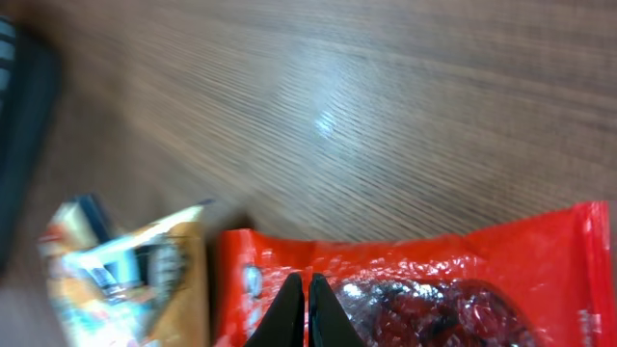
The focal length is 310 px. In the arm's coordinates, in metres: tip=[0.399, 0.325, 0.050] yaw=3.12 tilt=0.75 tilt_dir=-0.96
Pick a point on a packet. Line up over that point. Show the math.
Packet: pixel (506, 285)
Spot straight below the gripper: (351, 270)
Gap right in the picture ≈ 0.054 m
Gap up in the picture ≈ 0.000 m
Picture right, in the arm's axes = (cos(yaw), sin(yaw)) = (cos(3.12), sin(3.12)) = (-1.000, 0.022)
Picture up, in the arm's axes = (-sin(yaw), cos(yaw)) = (-0.022, -1.000)
Move = gap right × picture right + gap up × picture up = 0.054 × (-1.000, 0.022) + 0.000 × (-0.022, -1.000) = (-0.054, 0.001) m
New position = tip + move = (0.399, 0.325) + (-0.054, 0.001) = (0.345, 0.326) m
Distance to move = √((-0.054)² + 0.001²) = 0.054 m
Lined up before moving (within 0.02 m)? 0.054 ≥ 0.02, so no
